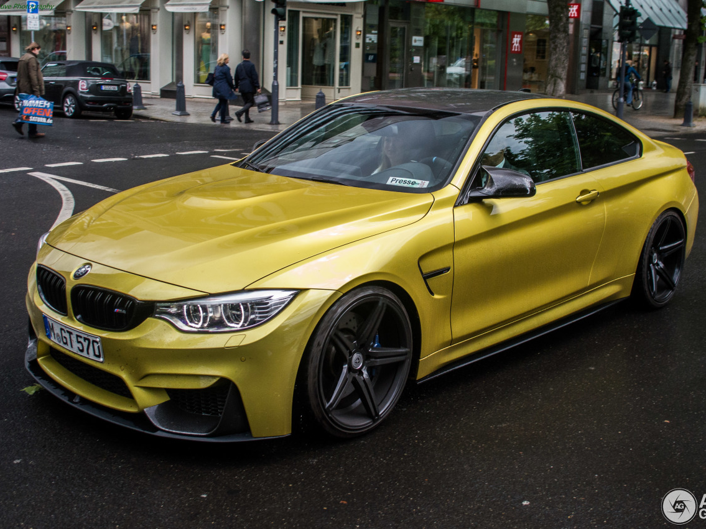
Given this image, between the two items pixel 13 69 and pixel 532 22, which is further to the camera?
pixel 532 22

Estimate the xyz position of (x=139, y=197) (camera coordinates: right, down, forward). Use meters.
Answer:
(-1.15, -0.36, 4.26)

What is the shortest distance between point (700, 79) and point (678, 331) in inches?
1706

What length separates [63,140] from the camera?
51.1 feet

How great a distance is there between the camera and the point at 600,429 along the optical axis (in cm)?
384

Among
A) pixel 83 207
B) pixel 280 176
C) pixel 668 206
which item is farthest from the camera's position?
pixel 83 207

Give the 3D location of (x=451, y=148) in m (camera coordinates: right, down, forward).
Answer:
(0.53, -0.62, 4.26)

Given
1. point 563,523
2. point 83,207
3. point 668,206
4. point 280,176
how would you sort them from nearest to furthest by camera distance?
point 563,523
point 280,176
point 668,206
point 83,207

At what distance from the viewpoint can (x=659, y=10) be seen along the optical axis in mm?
41456

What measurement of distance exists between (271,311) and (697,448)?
208 centimetres

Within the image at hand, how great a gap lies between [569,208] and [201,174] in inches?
85.4

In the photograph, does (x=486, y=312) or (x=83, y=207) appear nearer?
(x=486, y=312)

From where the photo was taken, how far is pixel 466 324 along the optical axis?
4026 mm

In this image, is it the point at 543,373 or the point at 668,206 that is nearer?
the point at 543,373

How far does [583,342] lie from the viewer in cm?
509

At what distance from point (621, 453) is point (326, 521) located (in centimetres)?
146

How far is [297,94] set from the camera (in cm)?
2791

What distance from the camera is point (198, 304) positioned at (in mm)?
3136

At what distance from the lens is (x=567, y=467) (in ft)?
11.3

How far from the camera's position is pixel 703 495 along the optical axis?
10.7 ft

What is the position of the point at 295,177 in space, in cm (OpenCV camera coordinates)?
(-32, -48, 441)

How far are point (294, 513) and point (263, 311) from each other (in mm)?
787

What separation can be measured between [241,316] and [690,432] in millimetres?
2257
